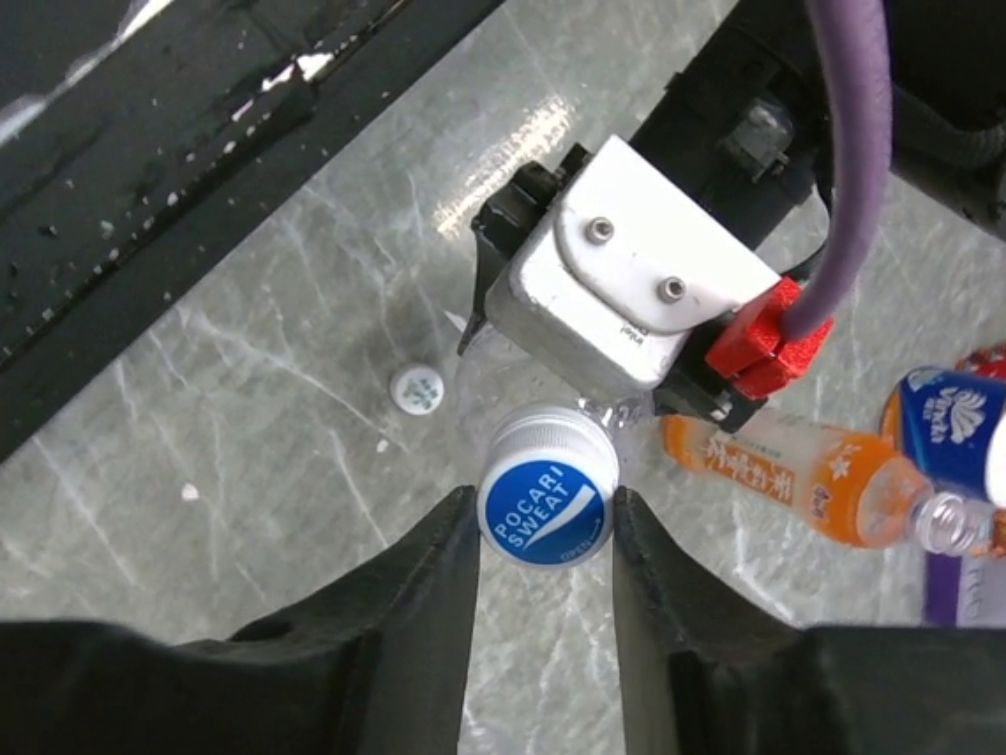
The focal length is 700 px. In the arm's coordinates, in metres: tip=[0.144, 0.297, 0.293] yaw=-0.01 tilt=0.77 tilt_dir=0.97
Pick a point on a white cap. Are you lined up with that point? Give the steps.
White cap: at (549, 477)
Going straight down, the gripper lands at: (544, 505)
Error right in the image ≈ -0.005 m
Error up in the image ≈ 0.011 m
Image right, in the arm's axes = (cos(yaw), sin(yaw)) = (cos(-0.01), sin(-0.01)) = (1.000, -0.010)
Image up, in the arm's axes = (-sin(yaw), cos(yaw)) = (0.010, 1.000)
Move = error right · image right + error up · image up = -0.005 · (1.000, -0.010) + 0.011 · (0.010, 1.000) = (-0.005, 0.011) m
Target = tip + move = (0.144, 0.297) + (-0.005, 0.011) = (0.139, 0.308) m
Length of the move = √((-0.005)² + 0.011²) = 0.012 m
Lined up (within 0.02 m)? 0.012 < 0.02, so yes
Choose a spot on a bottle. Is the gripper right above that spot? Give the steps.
Bottle: at (844, 480)
Going straight down, the gripper lands at: (544, 505)
Error right in the image ≈ 0.231 m
Error up in the image ≈ -0.070 m, after correcting for the viewing angle (in raw pixels, the point is above the landing spot)
Image right, in the arm's axes = (cos(yaw), sin(yaw)) = (cos(-0.01), sin(-0.01)) = (1.000, -0.010)
Image up, in the arm's axes = (-sin(yaw), cos(yaw)) = (0.010, 1.000)
Move = error right · image right + error up · image up = 0.231 · (1.000, -0.010) + (-0.070) · (0.010, 1.000) = (0.230, -0.072) m
Target = tip + move = (0.144, 0.297) + (0.230, -0.072) = (0.374, 0.225) m
Length of the move = √(0.230² + (-0.072)²) = 0.241 m
Lined up (within 0.02 m)? 0.241 ≥ 0.02, so no
